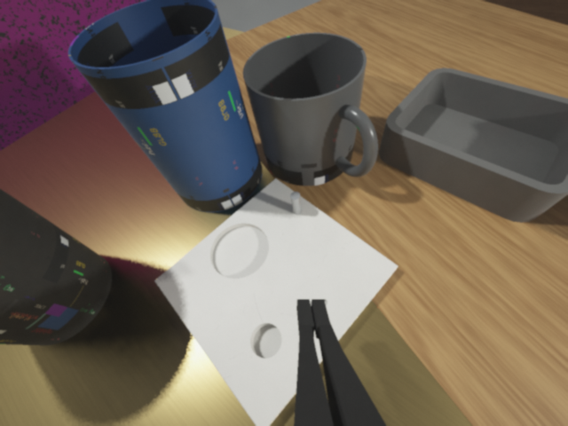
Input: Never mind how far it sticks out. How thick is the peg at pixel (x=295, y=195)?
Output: About 0.8 cm.
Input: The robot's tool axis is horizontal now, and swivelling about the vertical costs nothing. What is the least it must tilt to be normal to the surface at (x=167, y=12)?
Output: About 0 deg.
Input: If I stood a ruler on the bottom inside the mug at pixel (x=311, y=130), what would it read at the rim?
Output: About 8.5 cm.
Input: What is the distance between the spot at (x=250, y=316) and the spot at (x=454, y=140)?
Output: About 25.0 cm.
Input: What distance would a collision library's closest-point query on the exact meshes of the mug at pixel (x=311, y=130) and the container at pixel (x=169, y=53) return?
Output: About 0.5 cm.
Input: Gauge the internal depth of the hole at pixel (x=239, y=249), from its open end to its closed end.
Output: About 0.5 cm.
